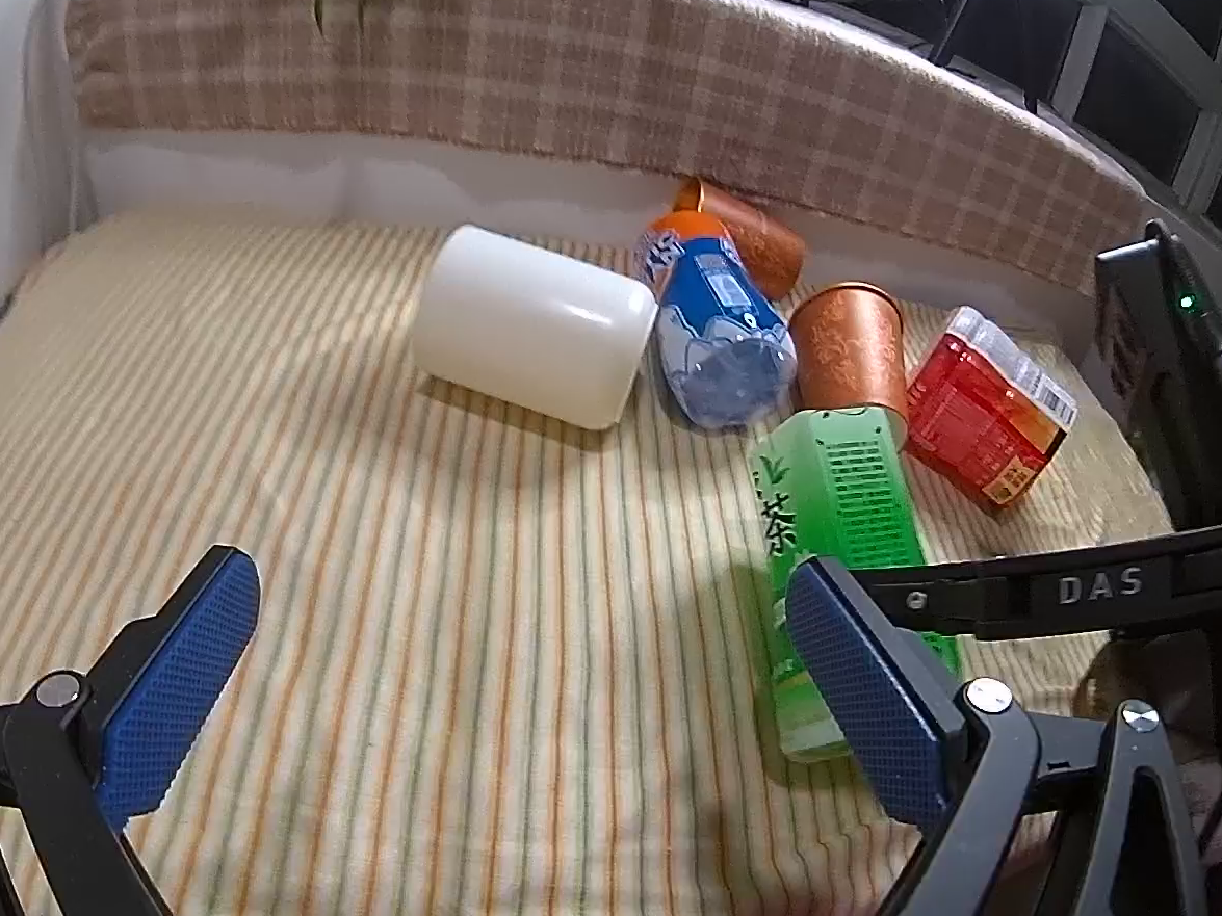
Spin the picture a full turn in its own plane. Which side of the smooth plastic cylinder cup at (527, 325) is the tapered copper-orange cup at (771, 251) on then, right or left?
Right.
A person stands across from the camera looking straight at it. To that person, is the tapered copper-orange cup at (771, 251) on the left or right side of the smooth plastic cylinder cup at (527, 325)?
Left.
